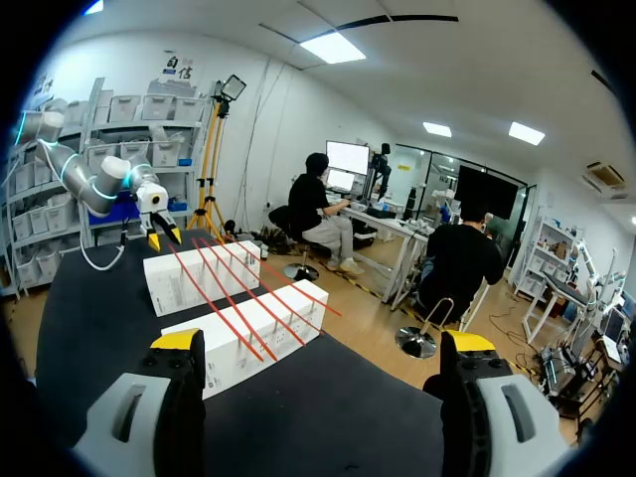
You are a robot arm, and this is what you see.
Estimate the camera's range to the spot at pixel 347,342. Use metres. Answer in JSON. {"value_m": 1.358}
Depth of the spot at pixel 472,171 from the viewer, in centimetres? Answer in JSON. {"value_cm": 148.0}
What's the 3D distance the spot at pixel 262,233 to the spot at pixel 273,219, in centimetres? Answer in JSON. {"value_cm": 99.2}
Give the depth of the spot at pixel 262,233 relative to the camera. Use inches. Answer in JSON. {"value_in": 109.4}
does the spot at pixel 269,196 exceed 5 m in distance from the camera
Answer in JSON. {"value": false}
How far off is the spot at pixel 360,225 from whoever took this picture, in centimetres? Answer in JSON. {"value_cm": 338.5}
